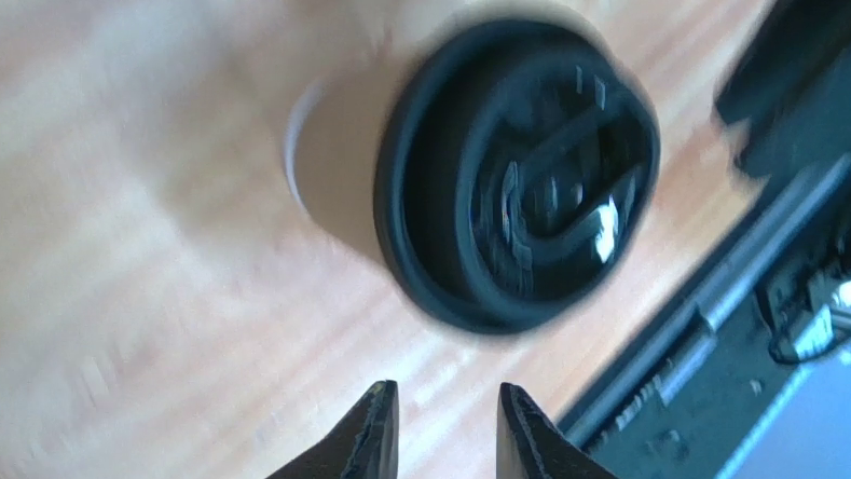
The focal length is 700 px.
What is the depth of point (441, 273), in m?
0.17
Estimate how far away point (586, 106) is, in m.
0.17
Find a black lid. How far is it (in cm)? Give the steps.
Position in the image: (515, 178)
Endpoints: (439, 318), (580, 36)
Span in pixels = √((580 − 439)² + (318 − 36)²) = 315 px
Actual span ≈ 8.0 cm
Depth = focal length × actual span ÷ span in pixels = 700 × 8.0 ÷ 315 = 17.8 cm
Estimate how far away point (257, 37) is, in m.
0.23
